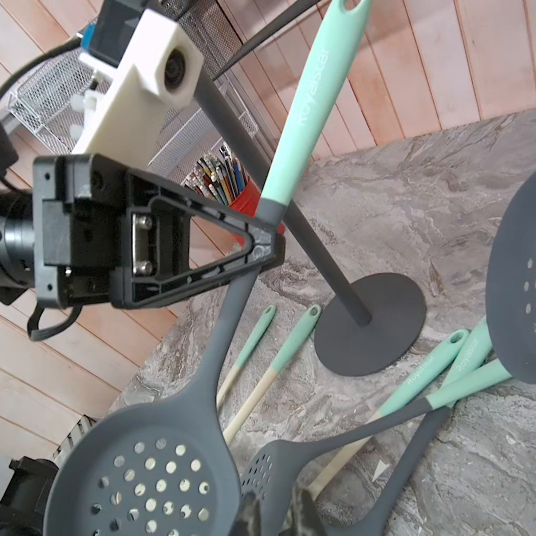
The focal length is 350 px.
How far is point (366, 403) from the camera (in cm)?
36.8
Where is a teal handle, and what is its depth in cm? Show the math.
Position in the image: (339, 36)
Edges: (296, 90), (333, 104)
Size in pixels = sqrt((333 - 296)**2 + (104 - 90)**2) = 40 px
Physical size ~ 1.8 cm
Distance = focal length * physical size / size in pixels = 350 * 1.8 / 40 = 15.8 cm
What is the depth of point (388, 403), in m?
0.34
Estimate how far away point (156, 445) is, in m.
0.20
